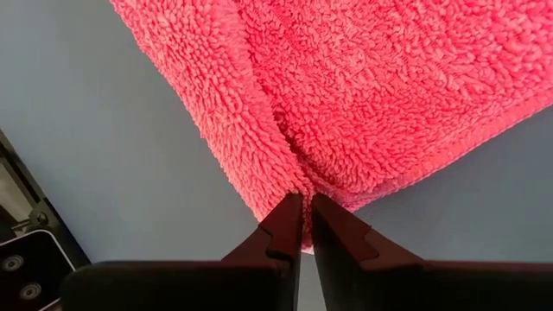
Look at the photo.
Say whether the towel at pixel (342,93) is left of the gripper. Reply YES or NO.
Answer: NO.
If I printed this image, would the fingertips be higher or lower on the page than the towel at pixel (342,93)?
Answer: Lower.
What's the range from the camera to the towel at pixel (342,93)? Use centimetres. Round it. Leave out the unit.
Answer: 11
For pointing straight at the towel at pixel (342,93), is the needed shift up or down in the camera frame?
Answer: up
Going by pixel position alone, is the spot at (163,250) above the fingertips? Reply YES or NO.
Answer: NO.
